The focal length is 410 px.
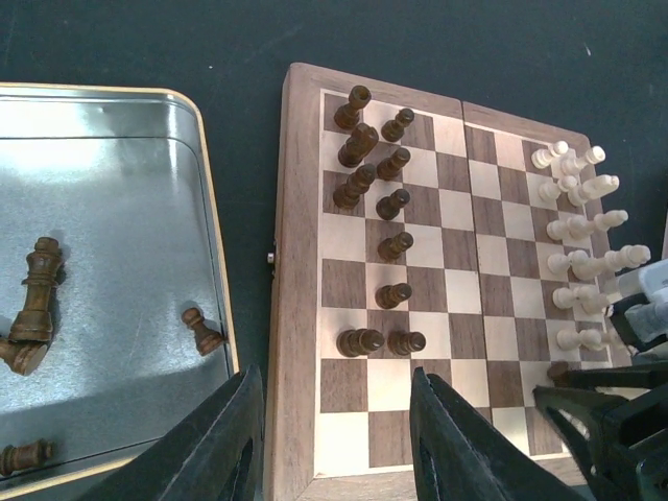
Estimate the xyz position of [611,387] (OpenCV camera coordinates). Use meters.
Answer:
(0.169, 0.083, 0.248)

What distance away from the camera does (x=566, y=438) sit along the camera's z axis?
0.791ft

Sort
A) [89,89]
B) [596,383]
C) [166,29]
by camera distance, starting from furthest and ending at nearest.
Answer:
[166,29], [596,383], [89,89]

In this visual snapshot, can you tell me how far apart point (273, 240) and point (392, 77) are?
0.183m

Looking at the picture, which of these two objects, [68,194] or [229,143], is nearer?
[68,194]

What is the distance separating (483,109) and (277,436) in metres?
0.295

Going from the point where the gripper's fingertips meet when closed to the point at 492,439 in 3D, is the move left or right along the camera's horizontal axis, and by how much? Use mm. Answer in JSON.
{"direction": "right", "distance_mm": 23}

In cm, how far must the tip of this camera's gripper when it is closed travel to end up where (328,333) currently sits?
15.1

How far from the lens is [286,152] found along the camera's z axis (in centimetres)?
26.9

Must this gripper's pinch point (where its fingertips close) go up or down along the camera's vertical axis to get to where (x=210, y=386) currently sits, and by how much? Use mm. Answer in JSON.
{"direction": "down", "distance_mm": 45}

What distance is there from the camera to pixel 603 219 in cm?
31.2

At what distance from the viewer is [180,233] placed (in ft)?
0.831

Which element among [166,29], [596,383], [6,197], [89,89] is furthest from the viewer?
[166,29]

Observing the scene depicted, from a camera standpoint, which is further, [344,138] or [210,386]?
[344,138]

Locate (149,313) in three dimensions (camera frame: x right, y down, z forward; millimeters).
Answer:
(-108, 35, 235)

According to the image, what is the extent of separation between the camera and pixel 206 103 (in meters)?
0.285

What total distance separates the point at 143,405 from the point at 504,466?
0.218 meters

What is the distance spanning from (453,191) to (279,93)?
150 mm

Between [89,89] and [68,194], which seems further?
[68,194]

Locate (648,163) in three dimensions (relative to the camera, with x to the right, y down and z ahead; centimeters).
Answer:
(34.3, -9.8, 44.4)

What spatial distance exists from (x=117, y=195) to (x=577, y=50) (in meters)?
0.494

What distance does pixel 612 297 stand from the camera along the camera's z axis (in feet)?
1.006

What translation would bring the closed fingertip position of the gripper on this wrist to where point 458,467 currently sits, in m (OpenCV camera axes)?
(0.018, -0.001, -0.035)

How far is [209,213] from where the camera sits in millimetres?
228

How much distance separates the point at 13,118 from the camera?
8.47 inches

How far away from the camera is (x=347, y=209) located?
0.272 metres
